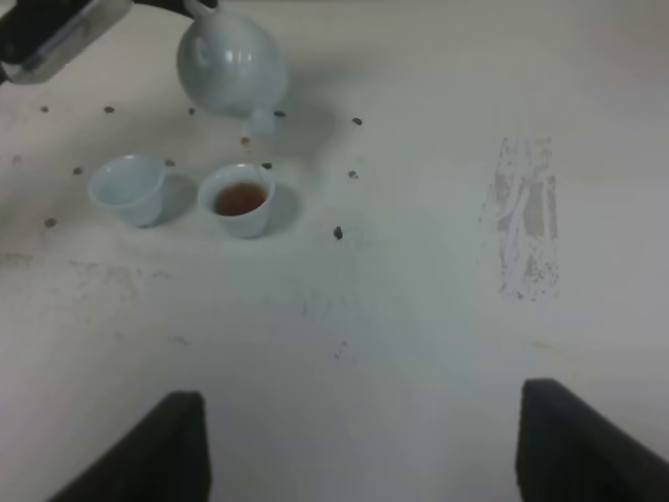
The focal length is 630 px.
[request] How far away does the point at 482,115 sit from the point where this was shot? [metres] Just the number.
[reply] 0.561
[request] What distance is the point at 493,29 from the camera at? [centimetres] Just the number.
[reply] 64.1
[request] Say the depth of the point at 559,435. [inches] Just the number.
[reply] 3.9
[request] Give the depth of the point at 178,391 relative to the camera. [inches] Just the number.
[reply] 16.2
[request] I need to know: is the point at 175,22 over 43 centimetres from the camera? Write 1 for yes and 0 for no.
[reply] 1
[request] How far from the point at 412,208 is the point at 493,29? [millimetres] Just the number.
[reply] 255
